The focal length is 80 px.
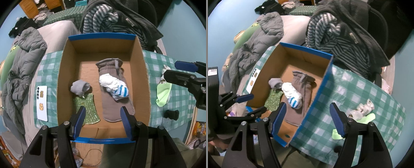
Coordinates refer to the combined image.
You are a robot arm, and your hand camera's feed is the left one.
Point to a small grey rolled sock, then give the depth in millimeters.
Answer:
[79,88], 236 millimeters

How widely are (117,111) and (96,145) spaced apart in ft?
3.296

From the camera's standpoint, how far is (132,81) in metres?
0.276

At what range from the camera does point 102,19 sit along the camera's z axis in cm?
29.5

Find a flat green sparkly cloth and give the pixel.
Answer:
[87, 110]

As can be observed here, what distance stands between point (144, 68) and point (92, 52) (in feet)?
0.705

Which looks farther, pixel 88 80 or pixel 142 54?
pixel 88 80

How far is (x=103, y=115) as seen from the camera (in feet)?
0.813

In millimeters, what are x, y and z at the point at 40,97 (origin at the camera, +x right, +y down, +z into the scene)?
(-291, 46, 280)

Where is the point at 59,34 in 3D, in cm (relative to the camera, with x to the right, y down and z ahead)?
(-49.3, -59.7, 66.0)

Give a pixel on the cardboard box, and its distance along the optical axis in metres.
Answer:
(103,51), 0.302 metres

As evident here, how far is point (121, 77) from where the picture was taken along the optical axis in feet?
0.803

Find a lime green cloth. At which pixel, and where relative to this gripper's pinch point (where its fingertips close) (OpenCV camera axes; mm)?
(163,94), offset (261, -4, 132)

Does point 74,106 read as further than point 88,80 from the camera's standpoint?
No

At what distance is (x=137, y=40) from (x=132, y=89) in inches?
6.86

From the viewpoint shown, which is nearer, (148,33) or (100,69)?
(100,69)

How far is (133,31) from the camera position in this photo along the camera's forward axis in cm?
39.0

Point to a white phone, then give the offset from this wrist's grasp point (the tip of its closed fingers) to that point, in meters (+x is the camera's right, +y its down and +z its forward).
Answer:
(42, 103), offset (-0.272, 0.039, 0.145)

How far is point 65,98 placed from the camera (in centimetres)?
21.7

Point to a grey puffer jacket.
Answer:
[25,58]

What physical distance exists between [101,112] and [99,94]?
2.52 inches

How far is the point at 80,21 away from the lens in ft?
3.340

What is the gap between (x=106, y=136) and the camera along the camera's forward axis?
193 millimetres
